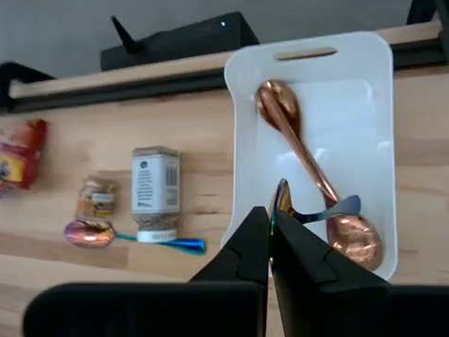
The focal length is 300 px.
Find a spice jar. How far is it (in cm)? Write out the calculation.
Location: (156, 188)
Edges: (156, 146), (156, 241)
Apparent size = 241 - 146 = 95 px
Real size ~ 10.6 cm
Depth = focal length * real size / apparent size = 300 * 10.6 / 95 = 33.5 cm
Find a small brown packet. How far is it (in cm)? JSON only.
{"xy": [97, 198], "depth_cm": 37.8}
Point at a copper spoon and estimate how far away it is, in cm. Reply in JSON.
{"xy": [303, 151], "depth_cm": 30.4}
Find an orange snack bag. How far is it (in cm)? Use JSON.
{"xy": [8, 159], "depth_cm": 42.0}
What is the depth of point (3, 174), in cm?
42.3
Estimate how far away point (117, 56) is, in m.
0.88
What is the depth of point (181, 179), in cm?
37.6
